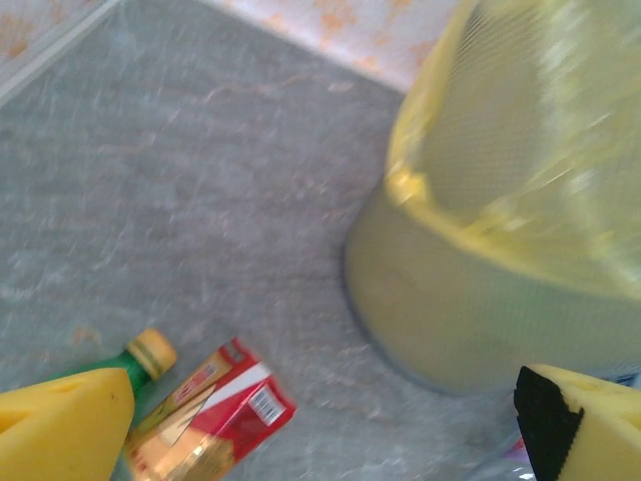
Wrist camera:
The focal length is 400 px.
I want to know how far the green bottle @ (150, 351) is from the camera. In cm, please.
roughly 24.9 centimetres

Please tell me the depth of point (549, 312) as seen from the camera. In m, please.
roughly 0.186 metres

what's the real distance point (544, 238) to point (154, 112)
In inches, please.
roughly 14.7 inches

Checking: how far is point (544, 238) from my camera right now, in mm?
roughly 151 millimetres

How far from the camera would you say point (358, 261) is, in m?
roughly 0.327 metres

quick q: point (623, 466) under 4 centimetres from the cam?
no

